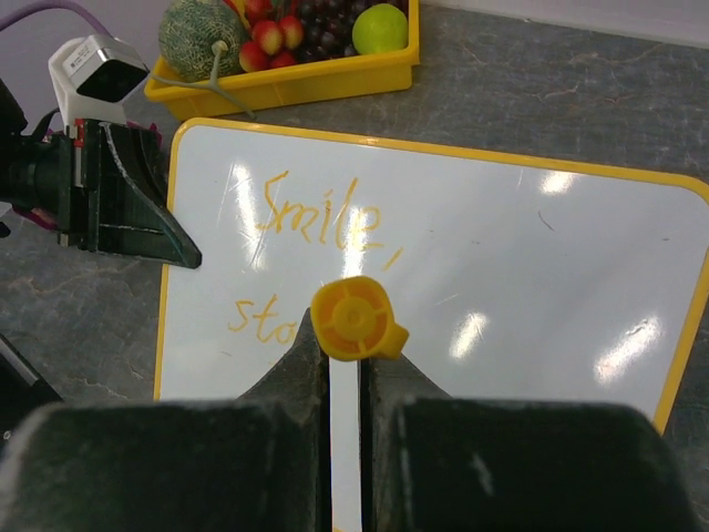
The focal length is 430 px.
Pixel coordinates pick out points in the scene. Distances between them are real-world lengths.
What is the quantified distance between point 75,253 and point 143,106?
0.878ft

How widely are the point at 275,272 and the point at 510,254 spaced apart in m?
0.16

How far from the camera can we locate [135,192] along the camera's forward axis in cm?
32.5

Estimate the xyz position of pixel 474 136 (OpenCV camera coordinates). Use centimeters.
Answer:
(14.1, -14.9, 49.7)

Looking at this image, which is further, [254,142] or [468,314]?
[254,142]

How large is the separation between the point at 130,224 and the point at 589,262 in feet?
1.06

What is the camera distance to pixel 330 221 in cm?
28.7

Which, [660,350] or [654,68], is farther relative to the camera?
[654,68]

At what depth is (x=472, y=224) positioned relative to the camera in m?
0.25

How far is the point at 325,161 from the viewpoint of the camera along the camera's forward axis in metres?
0.28

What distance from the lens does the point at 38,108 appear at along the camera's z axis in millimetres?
665

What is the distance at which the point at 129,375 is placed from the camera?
1.452ft

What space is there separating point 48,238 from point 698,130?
2.555ft

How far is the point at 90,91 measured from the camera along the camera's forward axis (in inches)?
12.52

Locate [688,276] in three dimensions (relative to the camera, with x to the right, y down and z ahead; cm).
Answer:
(16.6, 0.5, 21.1)

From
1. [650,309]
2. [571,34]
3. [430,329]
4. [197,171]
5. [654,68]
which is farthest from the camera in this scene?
[571,34]

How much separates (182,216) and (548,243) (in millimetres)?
260

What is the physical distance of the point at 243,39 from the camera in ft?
1.93

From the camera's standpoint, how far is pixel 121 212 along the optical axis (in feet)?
1.11

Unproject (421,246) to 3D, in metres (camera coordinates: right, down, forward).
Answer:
(0.042, -0.012, 0.264)

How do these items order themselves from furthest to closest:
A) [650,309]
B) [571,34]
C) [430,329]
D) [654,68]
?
[571,34]
[654,68]
[430,329]
[650,309]

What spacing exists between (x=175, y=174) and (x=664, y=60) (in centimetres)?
54.5

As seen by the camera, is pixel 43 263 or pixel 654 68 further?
pixel 43 263
